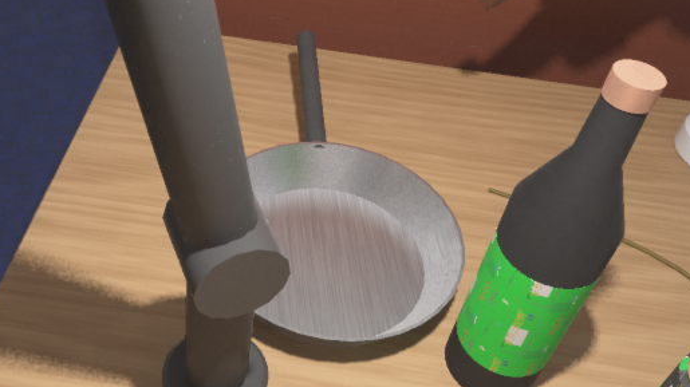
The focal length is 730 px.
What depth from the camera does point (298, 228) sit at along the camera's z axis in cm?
71.3

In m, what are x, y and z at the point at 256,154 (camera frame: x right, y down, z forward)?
(-0.089, -0.039, 0.718)

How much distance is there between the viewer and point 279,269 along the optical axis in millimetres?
439

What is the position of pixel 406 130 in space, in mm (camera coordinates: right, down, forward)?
(70, -74, 856)

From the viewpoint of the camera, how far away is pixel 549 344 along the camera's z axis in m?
0.567

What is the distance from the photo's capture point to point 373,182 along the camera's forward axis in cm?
75.2

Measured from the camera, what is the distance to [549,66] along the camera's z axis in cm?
110.3

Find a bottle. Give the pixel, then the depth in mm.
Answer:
[551, 247], 491 mm

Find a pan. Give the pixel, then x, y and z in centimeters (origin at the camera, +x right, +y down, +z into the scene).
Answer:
[351,233], at (0.5, 3.9, 72.0)

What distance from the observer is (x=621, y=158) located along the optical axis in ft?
1.523

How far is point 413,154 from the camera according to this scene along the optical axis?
827 millimetres

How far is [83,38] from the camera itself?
2266mm

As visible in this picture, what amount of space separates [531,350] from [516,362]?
0.018m
